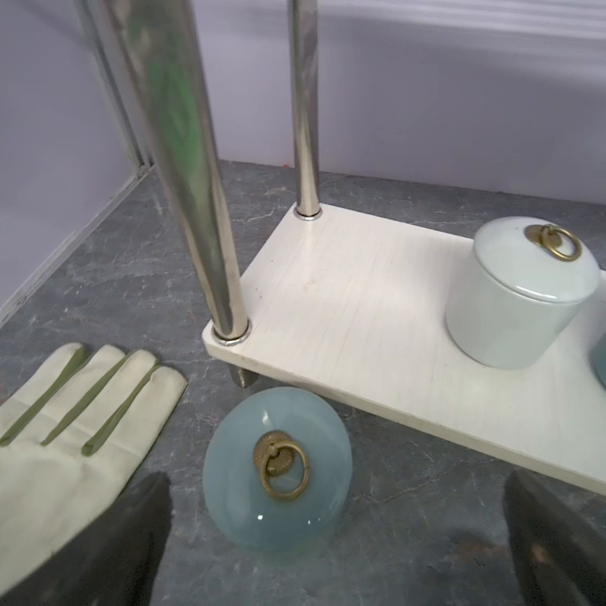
> distance camera the blue-grey floor canister @ (276,469)
17.4 centimeters.
> What lateral offset separates the blue-grey floor canister @ (276,469) from the gripper's fingertips?
2.7 centimeters left.
> What's the forward offset of the glove @ (14,472) from the fingertips along the tool axis?
10.2 centimeters.
> Lateral offset, tool tip to the glove @ (14,472)?
22.6 centimeters left.
